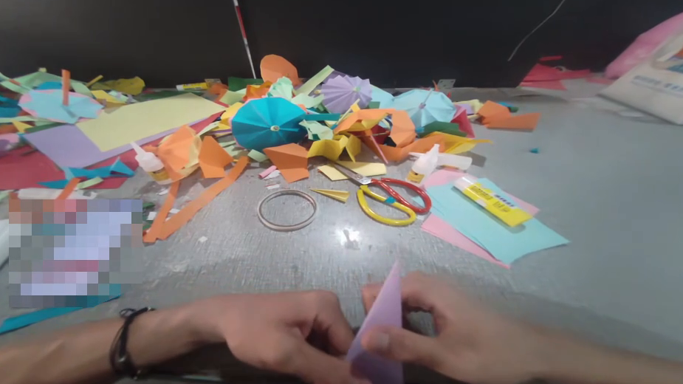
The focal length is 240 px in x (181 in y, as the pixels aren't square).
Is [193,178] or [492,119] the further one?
[492,119]

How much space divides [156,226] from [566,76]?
4.295 ft

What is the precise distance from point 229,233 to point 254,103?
0.28 m

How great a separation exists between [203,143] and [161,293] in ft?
0.88

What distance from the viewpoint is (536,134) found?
1.835 ft

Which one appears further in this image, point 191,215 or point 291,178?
point 291,178

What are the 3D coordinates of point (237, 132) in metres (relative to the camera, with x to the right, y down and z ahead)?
(-0.179, -0.136, 0.379)

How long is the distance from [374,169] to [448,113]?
0.26m

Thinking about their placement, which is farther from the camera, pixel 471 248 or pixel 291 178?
pixel 291 178

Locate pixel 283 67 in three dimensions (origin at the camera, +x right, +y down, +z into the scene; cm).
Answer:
(-15.8, -45.1, 59.6)

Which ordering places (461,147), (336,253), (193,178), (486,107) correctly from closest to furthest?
(336,253)
(193,178)
(461,147)
(486,107)

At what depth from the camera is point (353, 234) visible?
13.02 inches

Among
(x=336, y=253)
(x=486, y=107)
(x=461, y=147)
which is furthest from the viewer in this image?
(x=486, y=107)

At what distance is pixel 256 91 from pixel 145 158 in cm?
30.6

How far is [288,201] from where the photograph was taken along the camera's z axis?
1.182ft

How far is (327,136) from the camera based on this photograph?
422 mm

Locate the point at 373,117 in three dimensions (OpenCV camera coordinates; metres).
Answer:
(0.049, -0.158, 0.375)

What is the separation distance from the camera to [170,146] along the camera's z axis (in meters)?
0.33

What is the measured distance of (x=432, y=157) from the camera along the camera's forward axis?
35.0 cm

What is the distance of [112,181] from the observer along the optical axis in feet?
1.21

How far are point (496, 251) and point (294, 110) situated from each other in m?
0.40

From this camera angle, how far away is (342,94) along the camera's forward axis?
0.48 metres

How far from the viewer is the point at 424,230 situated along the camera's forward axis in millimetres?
346
